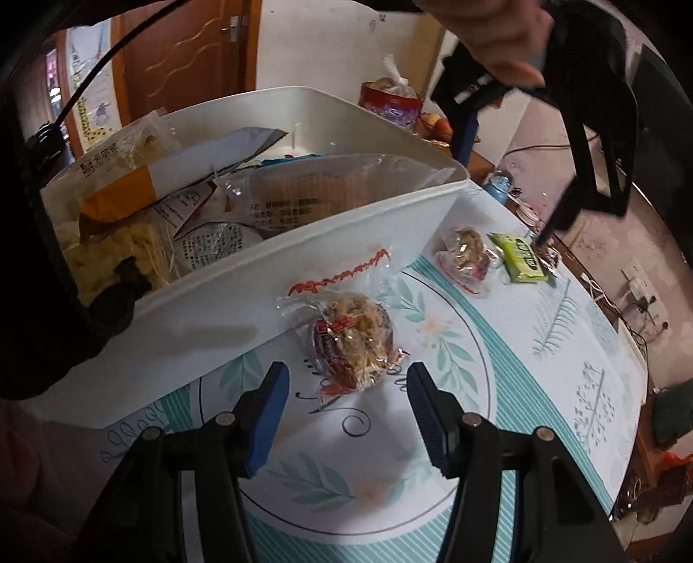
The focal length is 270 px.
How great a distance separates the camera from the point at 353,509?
0.367ft

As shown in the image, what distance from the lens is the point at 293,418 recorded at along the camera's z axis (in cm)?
13.8

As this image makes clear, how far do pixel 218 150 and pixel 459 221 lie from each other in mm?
244

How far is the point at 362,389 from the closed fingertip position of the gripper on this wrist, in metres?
0.02

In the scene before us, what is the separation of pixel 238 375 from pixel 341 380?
6.3cm

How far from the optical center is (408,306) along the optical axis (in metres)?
0.19

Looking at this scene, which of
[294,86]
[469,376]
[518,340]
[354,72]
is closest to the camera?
[469,376]

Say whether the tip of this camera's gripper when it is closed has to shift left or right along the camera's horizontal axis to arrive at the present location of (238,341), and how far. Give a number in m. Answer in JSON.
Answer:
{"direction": "left", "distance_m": 0.058}

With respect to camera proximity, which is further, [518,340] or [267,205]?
[518,340]

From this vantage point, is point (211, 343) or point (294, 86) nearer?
point (211, 343)

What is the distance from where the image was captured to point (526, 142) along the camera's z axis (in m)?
0.80

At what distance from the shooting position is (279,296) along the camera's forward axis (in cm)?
11.6

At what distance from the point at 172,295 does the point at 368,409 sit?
0.398 ft

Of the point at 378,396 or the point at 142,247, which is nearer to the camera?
the point at 142,247

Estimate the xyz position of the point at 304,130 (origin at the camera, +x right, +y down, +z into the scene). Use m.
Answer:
(-0.052, -0.204, 0.275)

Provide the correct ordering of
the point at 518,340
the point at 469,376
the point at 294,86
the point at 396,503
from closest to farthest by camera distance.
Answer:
the point at 396,503, the point at 469,376, the point at 518,340, the point at 294,86

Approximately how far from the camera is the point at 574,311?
0.736ft

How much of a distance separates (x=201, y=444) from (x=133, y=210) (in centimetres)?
10.5

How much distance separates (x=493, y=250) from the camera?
248mm

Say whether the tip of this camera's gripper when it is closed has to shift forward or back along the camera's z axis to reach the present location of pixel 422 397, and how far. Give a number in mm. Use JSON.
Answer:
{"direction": "back", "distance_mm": 32}

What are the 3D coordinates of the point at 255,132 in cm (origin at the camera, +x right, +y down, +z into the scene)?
(-5.4, -9.8, 12.9)

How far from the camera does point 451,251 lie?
0.20m

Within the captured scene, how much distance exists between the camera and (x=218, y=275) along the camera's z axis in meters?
0.08

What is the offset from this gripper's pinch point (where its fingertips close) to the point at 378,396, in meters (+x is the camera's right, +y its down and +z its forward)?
(0.018, 0.023, 0.023)

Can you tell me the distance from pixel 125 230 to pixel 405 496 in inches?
7.94

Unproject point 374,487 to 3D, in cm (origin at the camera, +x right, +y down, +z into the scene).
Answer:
(1.5, 10.7, 12.1)

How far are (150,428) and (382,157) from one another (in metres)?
0.16
